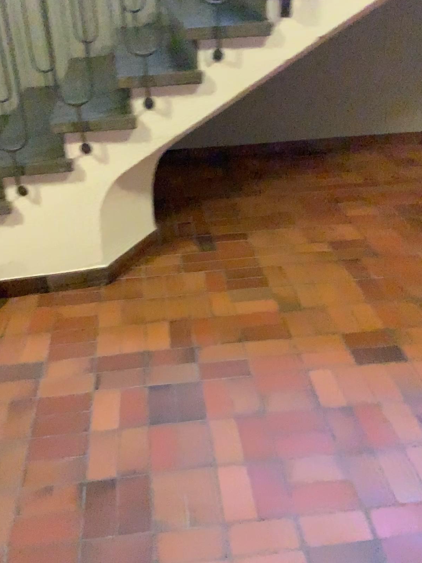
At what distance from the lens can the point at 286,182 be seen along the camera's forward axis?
12.6 ft

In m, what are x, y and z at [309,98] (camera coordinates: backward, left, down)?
(-4.19, -0.75, -1.38)

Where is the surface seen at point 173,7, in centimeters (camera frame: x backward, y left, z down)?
(-278, 19, -138)

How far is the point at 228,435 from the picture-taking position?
1.89m

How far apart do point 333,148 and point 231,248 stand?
1.79 metres

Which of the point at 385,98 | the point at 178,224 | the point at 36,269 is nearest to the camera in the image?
the point at 36,269

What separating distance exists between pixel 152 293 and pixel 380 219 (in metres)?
1.48

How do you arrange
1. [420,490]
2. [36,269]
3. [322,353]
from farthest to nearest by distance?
[36,269], [322,353], [420,490]

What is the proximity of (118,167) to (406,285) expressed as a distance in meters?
1.46

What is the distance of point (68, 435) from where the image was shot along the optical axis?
1.90 m

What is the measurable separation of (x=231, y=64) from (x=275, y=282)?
1.02m

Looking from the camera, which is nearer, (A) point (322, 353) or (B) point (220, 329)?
(A) point (322, 353)

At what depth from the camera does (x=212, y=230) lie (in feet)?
10.6

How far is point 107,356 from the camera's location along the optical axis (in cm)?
226

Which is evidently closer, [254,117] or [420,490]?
[420,490]

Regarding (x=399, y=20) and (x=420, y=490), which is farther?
(x=399, y=20)

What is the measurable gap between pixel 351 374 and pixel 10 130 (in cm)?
214

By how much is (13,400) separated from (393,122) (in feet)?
11.8

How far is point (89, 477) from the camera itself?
175 cm

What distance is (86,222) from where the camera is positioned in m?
2.58

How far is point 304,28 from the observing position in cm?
232

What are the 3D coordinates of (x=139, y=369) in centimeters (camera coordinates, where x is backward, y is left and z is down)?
(-219, 28, 35)

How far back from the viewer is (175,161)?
419 cm
